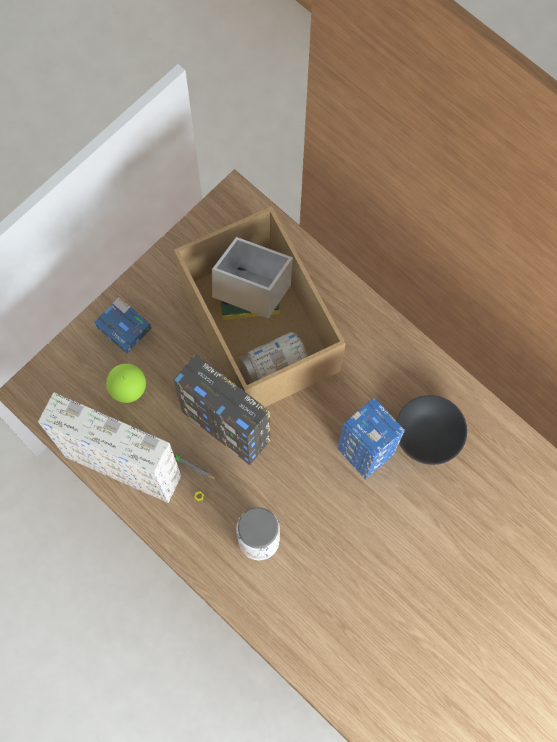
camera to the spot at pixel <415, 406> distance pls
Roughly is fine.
7 feet
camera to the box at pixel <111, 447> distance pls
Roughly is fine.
6 feet
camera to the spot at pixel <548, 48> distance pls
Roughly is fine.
11 feet
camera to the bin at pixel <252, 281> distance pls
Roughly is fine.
7 feet
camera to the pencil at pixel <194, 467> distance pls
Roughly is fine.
7 feet
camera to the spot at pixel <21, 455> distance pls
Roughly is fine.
10 feet
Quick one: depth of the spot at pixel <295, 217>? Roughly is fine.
11 feet
